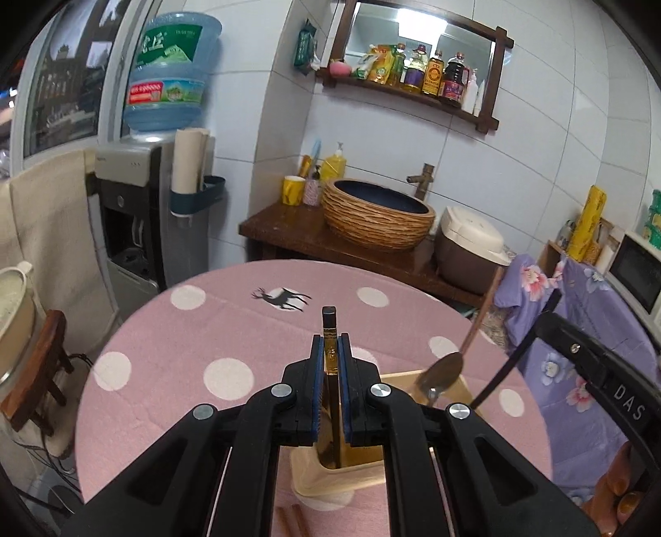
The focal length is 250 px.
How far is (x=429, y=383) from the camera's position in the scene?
7.13 inches

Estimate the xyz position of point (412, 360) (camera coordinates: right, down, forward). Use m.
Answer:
(0.141, 0.145, 0.408)

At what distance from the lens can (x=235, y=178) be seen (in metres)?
0.730

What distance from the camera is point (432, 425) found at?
0.204 ft

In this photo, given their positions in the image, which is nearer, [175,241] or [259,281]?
[259,281]

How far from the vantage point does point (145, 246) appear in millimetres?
594

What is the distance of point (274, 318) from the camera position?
0.430 meters

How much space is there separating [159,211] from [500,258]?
93.6 cm

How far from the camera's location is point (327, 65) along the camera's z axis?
2.531 ft

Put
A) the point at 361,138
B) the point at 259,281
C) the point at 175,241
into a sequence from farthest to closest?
the point at 361,138, the point at 175,241, the point at 259,281

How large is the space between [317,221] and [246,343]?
58.5 centimetres

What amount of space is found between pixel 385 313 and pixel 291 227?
42.1 centimetres

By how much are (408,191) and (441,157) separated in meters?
0.213

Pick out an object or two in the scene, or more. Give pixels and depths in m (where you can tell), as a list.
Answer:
- long wooden handle (480, 315): 0.197 m
- pale wooden utensil holder (326, 479)

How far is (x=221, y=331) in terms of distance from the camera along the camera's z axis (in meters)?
0.372

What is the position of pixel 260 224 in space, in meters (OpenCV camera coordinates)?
(-0.221, -0.165, 0.755)

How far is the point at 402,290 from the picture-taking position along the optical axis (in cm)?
59.8

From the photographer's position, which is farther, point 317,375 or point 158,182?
point 158,182
